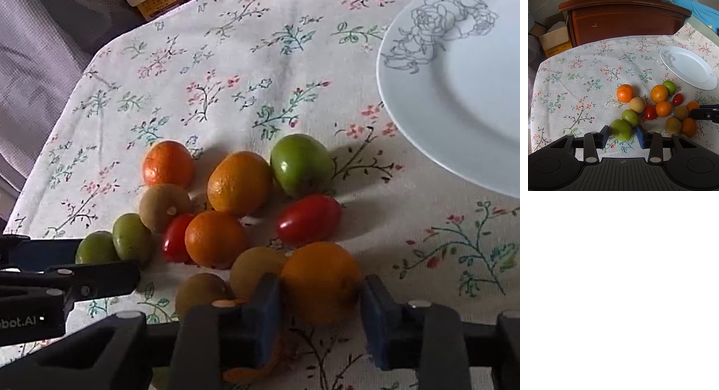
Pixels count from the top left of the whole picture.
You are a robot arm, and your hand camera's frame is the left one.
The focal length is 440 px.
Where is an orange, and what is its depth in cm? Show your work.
Position in the image: (319, 283)
Opposite edges: (310, 243), (336, 323)
Apparent size = sqrt((336 - 310)**2 + (323 - 243)**2) = 84 px
True size ~ 2.9 cm
Distance = focal length * true size / apparent size = 440 * 2.9 / 84 = 15.2 cm
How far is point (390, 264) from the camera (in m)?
0.18
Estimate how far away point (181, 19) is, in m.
0.41
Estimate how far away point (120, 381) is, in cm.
6.8
